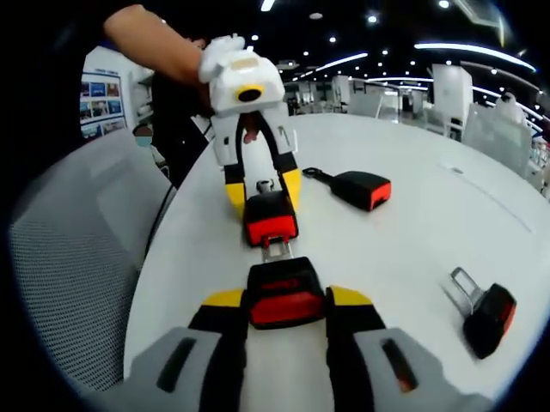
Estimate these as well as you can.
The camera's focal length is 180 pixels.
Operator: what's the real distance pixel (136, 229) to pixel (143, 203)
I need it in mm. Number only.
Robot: 57
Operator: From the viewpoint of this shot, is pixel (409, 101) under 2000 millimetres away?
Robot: nope
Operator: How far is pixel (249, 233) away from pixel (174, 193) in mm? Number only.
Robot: 261
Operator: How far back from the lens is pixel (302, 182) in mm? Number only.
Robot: 285
